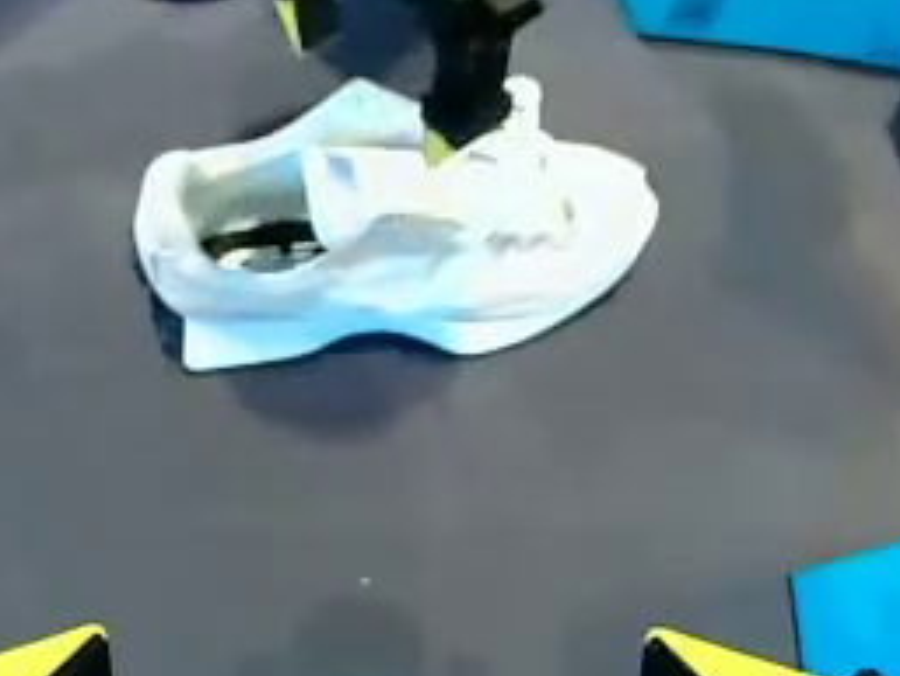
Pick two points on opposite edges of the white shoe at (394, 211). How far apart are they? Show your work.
Real size ≈ 12.3 cm
Edge pixels: (387, 94), (403, 335)
Size in pixels = √((403 − 387)² + (335 − 94)²) = 242 px
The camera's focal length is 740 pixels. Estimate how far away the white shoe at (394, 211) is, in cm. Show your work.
Depth = focal length × real size / size in pixels = 740 × 12.3 / 242 = 37.6 cm
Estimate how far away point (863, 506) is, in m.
0.386
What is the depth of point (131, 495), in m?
0.382
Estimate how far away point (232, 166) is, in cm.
35.9
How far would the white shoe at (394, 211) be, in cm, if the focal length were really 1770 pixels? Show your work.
Depth = focal length × real size / size in pixels = 1770 × 12.3 / 242 = 90.0 cm
